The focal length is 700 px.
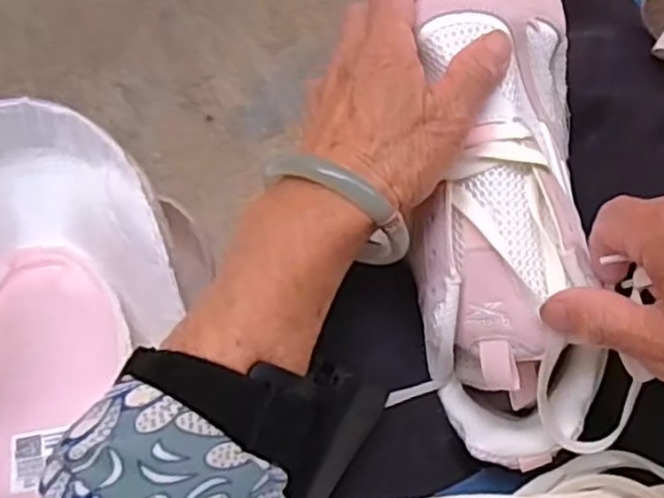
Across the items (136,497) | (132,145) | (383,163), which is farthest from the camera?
(132,145)

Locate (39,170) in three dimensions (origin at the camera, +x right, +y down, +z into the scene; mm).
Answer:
(-139, -42, 389)

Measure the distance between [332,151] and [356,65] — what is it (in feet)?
0.148

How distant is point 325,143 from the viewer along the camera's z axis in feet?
0.947

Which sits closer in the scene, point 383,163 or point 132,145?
point 383,163

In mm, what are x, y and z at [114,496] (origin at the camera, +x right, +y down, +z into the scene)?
(-57, 68, 226)

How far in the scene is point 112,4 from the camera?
0.827 metres

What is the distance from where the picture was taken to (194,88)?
0.798 metres

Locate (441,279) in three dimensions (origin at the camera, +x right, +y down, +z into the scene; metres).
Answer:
(0.051, 0.013, 0.313)

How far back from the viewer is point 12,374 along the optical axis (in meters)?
0.378

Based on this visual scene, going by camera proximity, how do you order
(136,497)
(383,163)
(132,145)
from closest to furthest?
1. (136,497)
2. (383,163)
3. (132,145)

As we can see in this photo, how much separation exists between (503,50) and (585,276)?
111 millimetres

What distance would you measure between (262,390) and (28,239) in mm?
199

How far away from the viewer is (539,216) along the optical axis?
30.7 centimetres

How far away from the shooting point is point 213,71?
800 millimetres

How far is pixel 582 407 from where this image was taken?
0.327 meters

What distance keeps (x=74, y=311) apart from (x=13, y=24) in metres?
0.581

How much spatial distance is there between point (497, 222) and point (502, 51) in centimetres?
8.0

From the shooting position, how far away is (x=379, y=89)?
0.958 ft

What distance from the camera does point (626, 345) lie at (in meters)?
0.252

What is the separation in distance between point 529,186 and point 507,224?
0.021 meters
